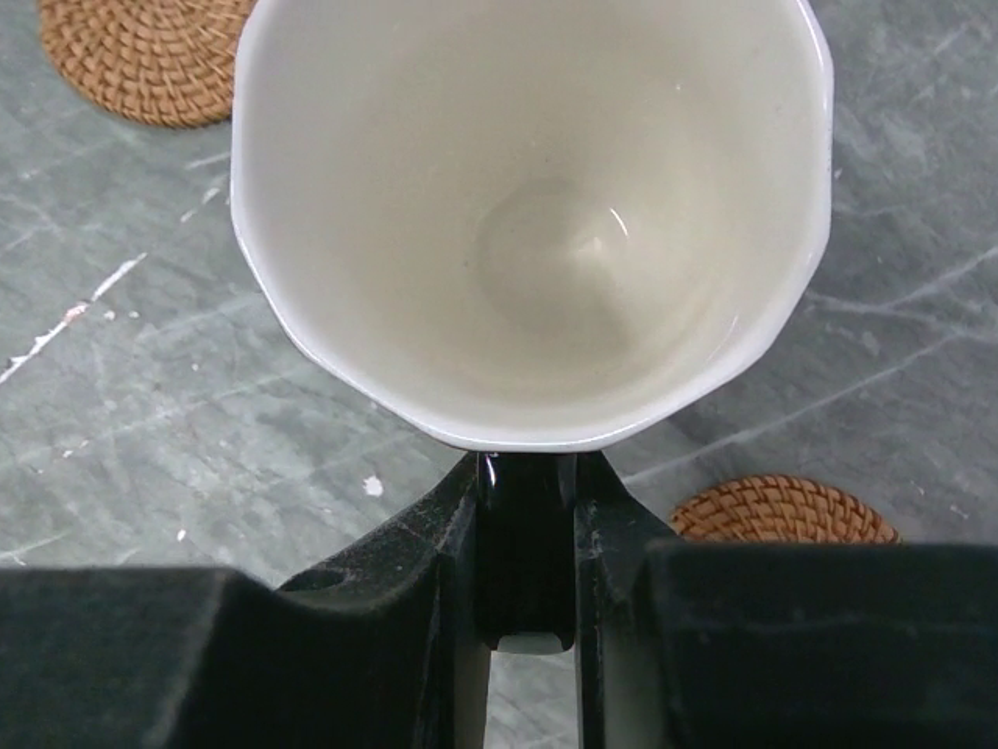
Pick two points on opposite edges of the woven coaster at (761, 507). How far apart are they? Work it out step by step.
True size ≈ 6.8 cm
Edge pixels: (679, 506), (872, 509)
Size in pixels = √((872 − 679)² + (509 − 506)²) = 193 px
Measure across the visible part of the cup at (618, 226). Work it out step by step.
True size ≈ 8.5 cm
Edge pixels: (234, 226), (827, 226)
Size in pixels = 827 − 234 = 593 px
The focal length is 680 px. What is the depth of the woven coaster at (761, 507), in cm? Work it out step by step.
Distance = focal length × true size ÷ size in pixels = 680 × 6.8 ÷ 193 = 24.0 cm
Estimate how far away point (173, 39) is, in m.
0.238
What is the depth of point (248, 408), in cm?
23.6
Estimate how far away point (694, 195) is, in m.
0.133
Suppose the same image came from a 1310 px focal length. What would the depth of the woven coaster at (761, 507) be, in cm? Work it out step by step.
Distance = focal length × true size ÷ size in pixels = 1310 × 6.8 ÷ 193 = 46.2 cm
